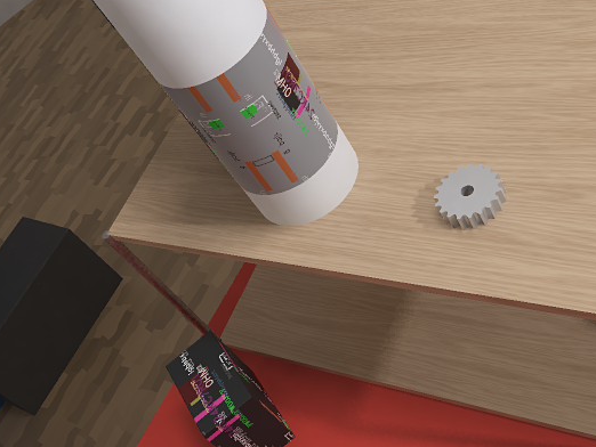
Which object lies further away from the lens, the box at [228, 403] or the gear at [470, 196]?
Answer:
box
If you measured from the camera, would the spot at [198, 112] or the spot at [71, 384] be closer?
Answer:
spot at [198, 112]
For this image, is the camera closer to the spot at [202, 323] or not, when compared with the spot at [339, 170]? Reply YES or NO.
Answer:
NO
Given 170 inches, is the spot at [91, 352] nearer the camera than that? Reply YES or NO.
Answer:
YES
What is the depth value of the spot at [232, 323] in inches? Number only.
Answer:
34.9
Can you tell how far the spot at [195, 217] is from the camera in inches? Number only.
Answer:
27.6
